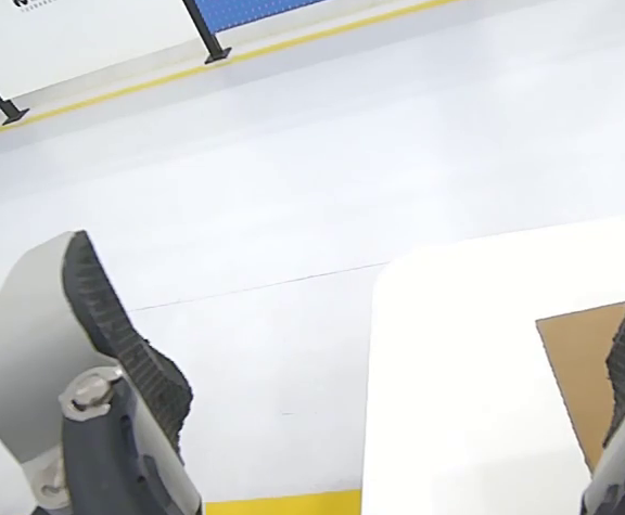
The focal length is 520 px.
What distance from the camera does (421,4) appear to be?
2.58 m

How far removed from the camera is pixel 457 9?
7.863ft

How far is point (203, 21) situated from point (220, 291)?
191.8 cm

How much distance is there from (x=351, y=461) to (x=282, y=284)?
0.57 m

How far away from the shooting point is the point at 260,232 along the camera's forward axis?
1704mm

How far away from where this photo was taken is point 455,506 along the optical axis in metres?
0.31

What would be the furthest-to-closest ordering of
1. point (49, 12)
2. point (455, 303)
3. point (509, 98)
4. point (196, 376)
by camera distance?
point (49, 12) → point (509, 98) → point (196, 376) → point (455, 303)

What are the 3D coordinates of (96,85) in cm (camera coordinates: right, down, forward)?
(-130.4, -104.2, 324.7)

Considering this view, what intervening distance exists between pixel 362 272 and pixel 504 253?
3.253 feet

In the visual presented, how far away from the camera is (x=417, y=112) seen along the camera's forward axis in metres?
1.89

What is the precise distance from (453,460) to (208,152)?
203.8cm

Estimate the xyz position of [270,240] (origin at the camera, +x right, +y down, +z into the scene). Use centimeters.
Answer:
(-12.9, -5.4, 166.1)

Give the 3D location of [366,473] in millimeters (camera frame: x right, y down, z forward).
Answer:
(35, 141, 337)

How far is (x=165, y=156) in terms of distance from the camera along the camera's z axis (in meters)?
2.32

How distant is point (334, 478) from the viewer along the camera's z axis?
106.1 cm

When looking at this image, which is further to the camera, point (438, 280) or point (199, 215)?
point (199, 215)

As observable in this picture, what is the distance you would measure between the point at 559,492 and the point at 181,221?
1.75 m

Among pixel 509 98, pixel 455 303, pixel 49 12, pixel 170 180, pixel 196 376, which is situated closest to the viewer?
pixel 455 303

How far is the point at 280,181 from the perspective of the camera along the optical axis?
6.134 ft

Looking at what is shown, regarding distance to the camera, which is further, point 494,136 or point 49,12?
point 49,12

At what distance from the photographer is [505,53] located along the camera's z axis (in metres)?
1.96

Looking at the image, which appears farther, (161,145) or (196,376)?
(161,145)

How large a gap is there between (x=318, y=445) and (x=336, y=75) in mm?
1719
